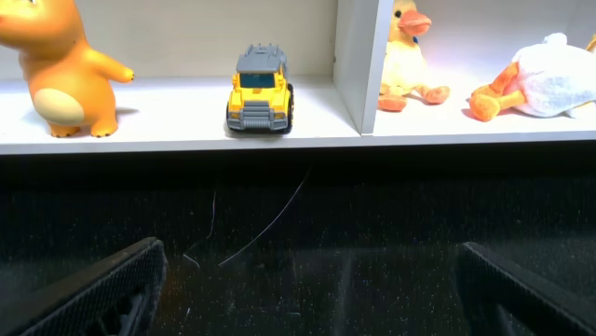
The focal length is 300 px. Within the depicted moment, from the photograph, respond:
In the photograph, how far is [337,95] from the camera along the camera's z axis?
0.389 m

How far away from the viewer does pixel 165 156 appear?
44.5cm

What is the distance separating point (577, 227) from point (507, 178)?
9.6 cm

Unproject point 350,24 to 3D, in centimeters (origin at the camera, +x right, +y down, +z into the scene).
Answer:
(6.6, -16.0, 33.5)

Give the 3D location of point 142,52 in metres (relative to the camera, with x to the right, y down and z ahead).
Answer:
(-0.217, -0.168, 0.436)

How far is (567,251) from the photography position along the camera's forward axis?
30.5 centimetres

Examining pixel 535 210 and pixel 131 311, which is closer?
pixel 131 311

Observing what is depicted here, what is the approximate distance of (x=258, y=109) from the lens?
0.270m

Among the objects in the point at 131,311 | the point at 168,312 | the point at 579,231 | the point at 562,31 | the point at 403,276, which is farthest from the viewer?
the point at 562,31

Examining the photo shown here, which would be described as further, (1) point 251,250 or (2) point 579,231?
(2) point 579,231

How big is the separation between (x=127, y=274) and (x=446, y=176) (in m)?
0.423

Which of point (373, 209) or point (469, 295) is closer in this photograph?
point (469, 295)

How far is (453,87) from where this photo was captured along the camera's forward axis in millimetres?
408

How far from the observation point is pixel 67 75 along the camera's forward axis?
0.263 meters

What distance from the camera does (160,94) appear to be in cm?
39.1

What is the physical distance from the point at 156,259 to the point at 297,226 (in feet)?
0.799

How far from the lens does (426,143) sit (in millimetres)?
304

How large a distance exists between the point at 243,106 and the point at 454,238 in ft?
0.842

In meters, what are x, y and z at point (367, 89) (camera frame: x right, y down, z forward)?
(0.070, -0.073, 0.279)

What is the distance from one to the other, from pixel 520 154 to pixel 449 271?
0.300m

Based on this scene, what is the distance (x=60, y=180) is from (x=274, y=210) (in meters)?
0.290

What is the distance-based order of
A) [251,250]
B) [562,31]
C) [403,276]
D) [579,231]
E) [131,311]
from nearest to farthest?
[131,311] → [403,276] → [251,250] → [579,231] → [562,31]

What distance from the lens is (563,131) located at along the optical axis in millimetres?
299
